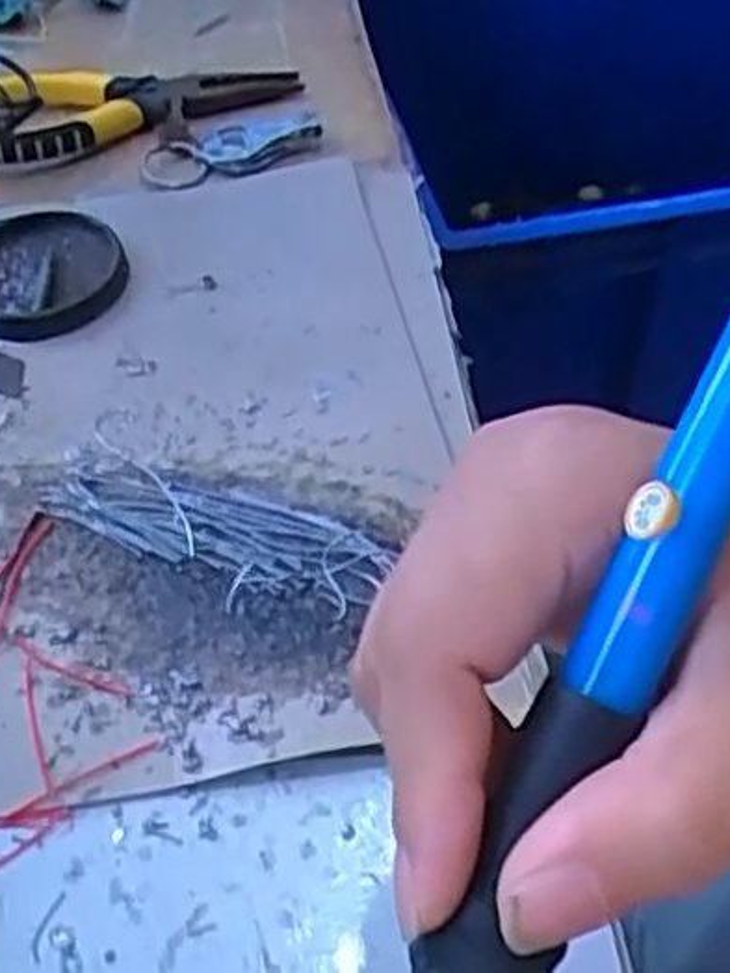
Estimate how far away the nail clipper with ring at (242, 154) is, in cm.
51.7
